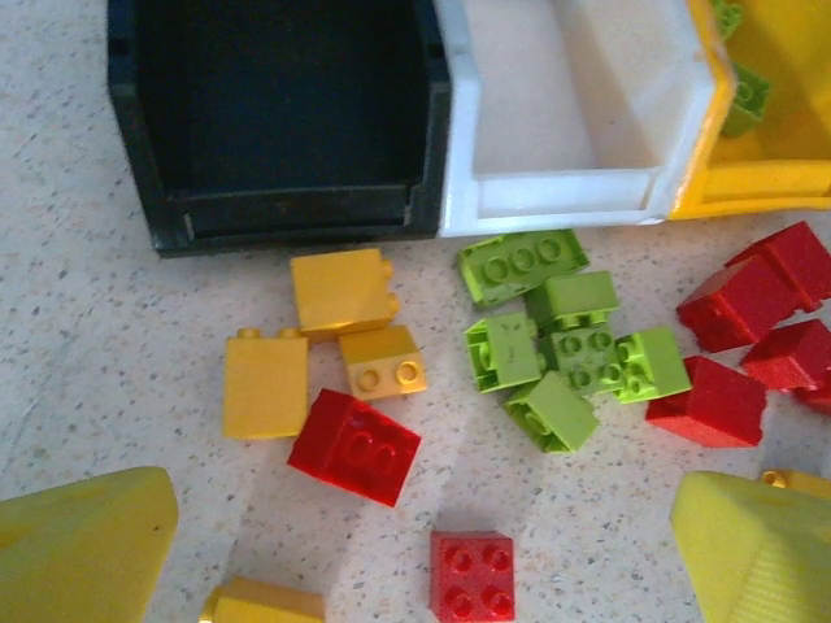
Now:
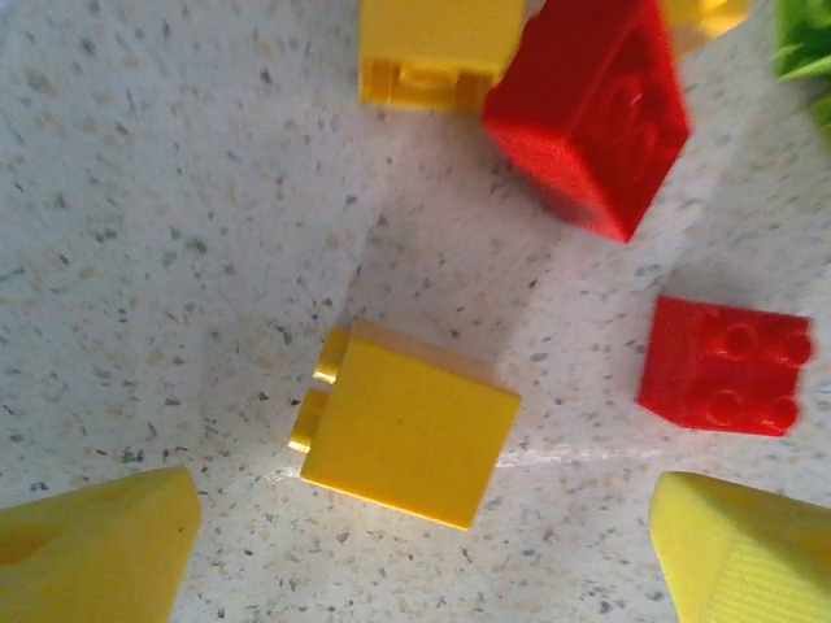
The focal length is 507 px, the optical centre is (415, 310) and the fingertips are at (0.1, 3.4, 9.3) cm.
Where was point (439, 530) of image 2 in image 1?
out of view
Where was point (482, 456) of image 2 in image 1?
out of view
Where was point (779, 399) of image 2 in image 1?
[496, 597]
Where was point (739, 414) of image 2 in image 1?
[472, 611]
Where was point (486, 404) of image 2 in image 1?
out of view
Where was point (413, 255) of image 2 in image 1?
[270, 527]
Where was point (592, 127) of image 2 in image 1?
[342, 460]
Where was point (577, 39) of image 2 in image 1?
[328, 421]
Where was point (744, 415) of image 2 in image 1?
[476, 611]
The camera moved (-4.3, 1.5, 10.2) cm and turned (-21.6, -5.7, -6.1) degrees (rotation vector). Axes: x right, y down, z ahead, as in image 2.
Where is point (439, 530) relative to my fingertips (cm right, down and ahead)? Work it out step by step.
In image 1: out of view, so can't triangulate
Depth by eye ≈ 14.1 cm
Right of the camera = (x - centre x) × depth / focal length = (439 - 415) × 14.1 / 507 = 0.7 cm
Down from the camera = (y - centre y) × depth / focal length = (530 - 310) × 14.1 / 507 = 6.1 cm
From the fingertips = (right, down, depth) - fingertips = (0.7, 6.1, 14.1) - (0.1, 3.4, 9.3) = (0.6, 2.7, 4.8) cm
Between the fingers? no
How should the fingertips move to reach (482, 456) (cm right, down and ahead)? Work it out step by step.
In image 1: out of view, so can't triangulate
Depth by eye ≈ 10.6 cm
Right of the camera = (x - centre x) × depth / focal length = (482 - 415) × 10.6 / 507 = 1.4 cm
Down from the camera = (y - centre y) × depth / focal length = (456 - 310) × 10.6 / 507 = 3.1 cm
From the fingertips = (right, down, depth) - fingertips = (1.4, 3.1, 10.6) - (0.1, 3.4, 9.3) = (1.3, -0.3, 1.3) cm
Between the fingers? maybe
